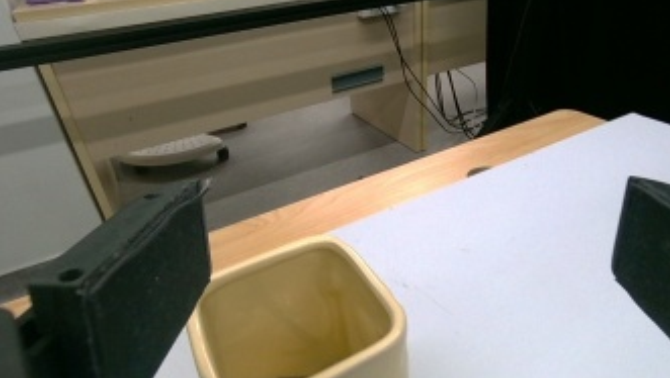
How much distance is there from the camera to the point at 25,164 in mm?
1199

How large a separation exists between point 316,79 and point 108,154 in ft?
2.262

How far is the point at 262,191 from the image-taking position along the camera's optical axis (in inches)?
66.71

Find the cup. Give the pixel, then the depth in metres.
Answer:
[302,338], 0.253 metres

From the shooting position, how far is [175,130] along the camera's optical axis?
4.553ft

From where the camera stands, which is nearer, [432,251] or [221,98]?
[432,251]

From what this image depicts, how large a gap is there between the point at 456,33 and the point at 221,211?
1124mm

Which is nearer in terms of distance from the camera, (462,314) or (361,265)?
(361,265)

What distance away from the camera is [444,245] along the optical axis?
38.3 cm

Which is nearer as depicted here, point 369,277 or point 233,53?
point 369,277

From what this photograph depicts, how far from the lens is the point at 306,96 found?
153.4 cm

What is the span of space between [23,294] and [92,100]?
55.9 centimetres

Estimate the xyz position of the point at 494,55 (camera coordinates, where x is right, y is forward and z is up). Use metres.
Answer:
(0.548, 1.451, 0.457)

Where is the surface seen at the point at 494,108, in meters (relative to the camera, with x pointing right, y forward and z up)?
(0.586, 1.560, 0.296)

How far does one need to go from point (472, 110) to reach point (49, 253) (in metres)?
1.686

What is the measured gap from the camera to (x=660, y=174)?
440 millimetres

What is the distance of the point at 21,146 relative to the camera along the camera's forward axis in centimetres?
117.7

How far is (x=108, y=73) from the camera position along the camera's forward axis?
1.223 meters
